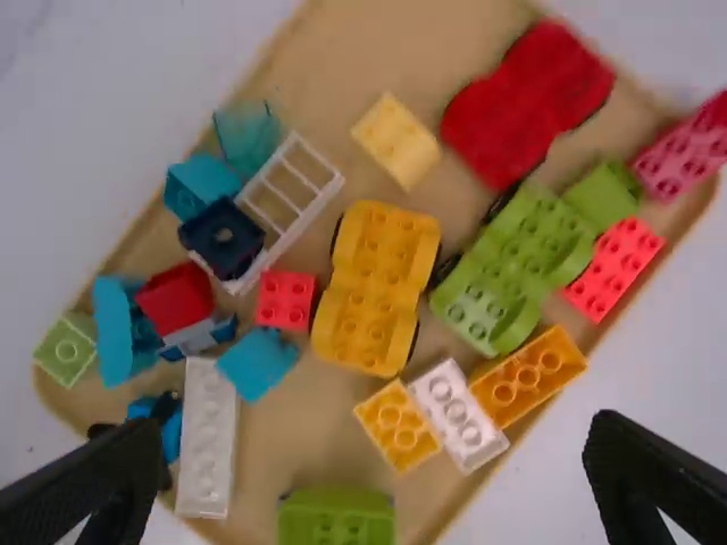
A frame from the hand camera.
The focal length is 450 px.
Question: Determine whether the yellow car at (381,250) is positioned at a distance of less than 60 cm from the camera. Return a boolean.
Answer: True

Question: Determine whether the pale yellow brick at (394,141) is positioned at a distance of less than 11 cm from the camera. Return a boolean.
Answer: False

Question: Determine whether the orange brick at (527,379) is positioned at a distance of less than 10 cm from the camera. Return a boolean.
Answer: False

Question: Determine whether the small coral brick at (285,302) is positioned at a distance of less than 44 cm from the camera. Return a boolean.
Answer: True

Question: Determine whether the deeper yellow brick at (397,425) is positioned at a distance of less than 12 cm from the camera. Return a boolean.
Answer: False

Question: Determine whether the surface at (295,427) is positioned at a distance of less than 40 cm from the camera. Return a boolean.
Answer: True

